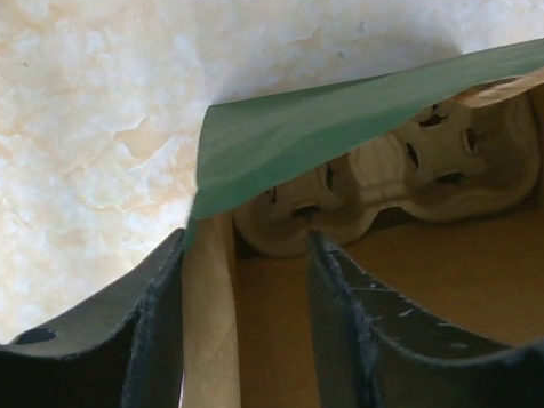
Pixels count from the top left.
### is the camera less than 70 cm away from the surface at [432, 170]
yes

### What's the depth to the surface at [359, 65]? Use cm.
Somewhere near 38.3 cm.

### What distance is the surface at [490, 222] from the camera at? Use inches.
Somewhere near 14.1 in.

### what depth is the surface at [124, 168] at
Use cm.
Depth: 38.1 cm.

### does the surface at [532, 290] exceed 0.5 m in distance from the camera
no

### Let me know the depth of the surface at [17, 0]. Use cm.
Depth: 33.9 cm.

